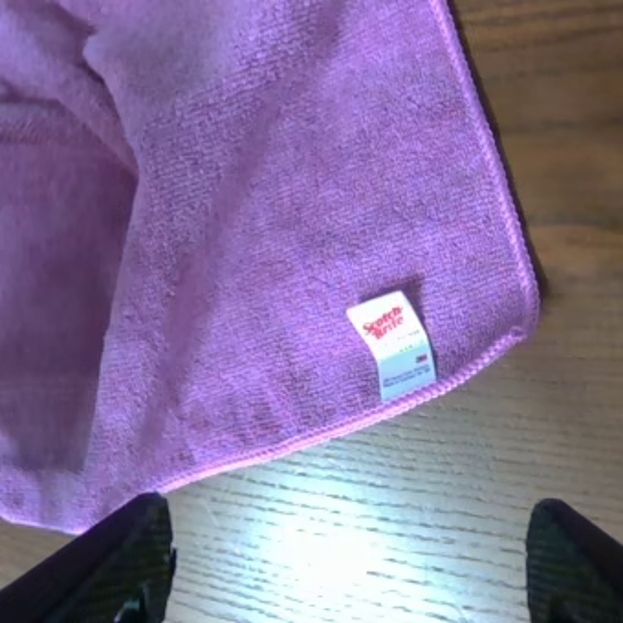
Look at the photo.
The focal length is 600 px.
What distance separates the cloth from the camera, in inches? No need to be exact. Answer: 8 inches
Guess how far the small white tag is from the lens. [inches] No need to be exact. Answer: 8 inches
